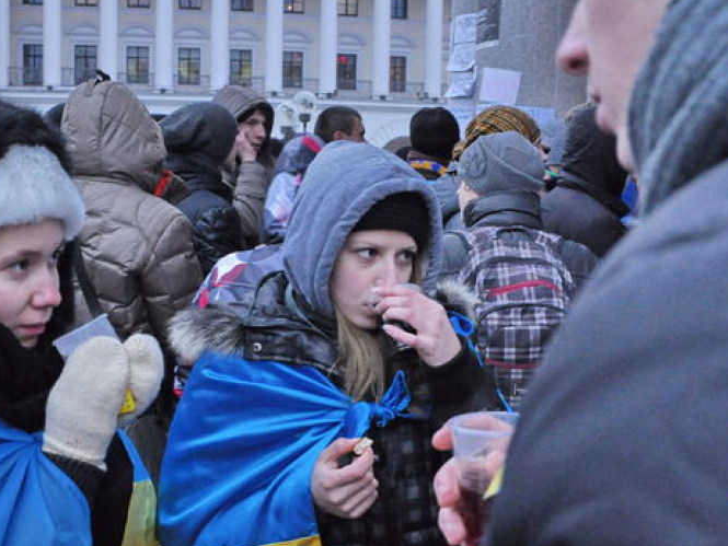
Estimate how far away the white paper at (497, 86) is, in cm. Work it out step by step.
Edge pixels: (479, 86), (520, 86)
Actual size ~ 24.2 cm
Apparent size = 520 - 479 = 41 px
Focal length ~ 1060 px
Depth = focal length * actual size / apparent size = 1060 * 24.2 / 41 = 625.7 cm
